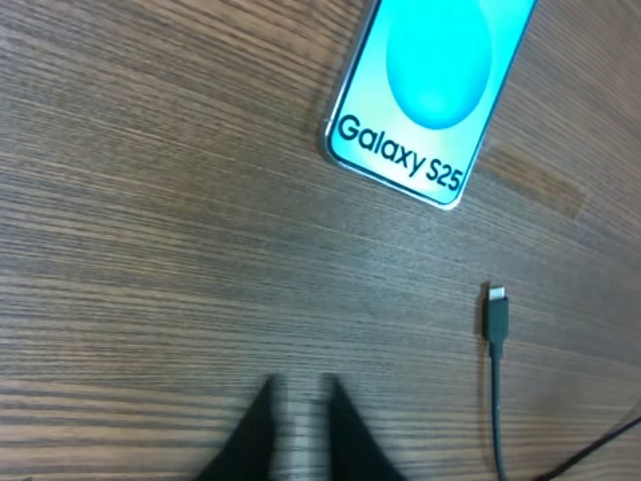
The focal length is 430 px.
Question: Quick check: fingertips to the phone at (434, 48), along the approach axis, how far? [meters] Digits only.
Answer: 0.11

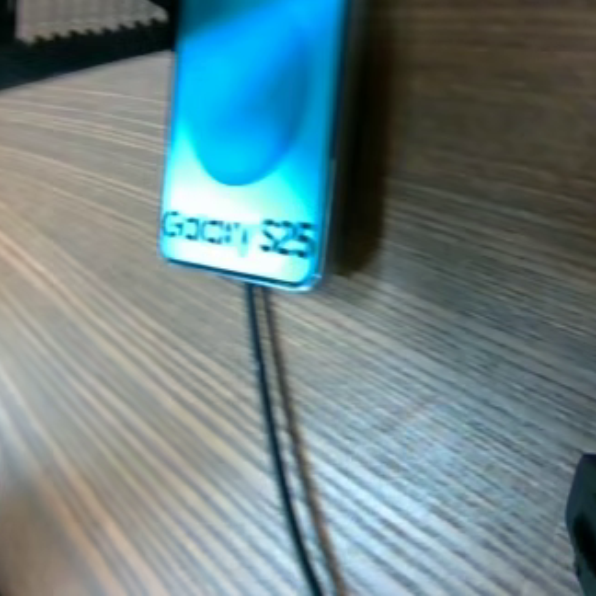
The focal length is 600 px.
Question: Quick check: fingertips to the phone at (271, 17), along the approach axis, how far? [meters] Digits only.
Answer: 0.09

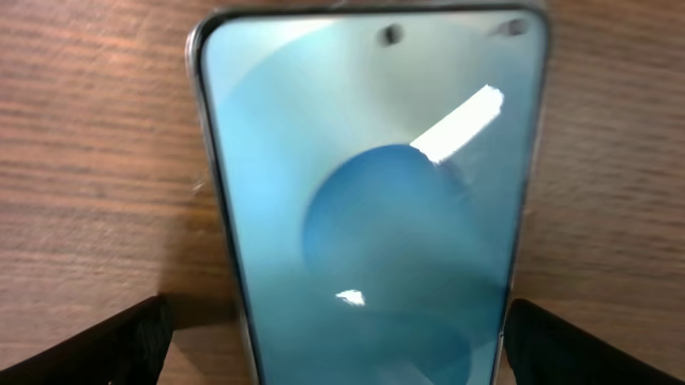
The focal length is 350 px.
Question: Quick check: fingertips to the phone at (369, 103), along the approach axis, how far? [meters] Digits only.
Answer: 0.01

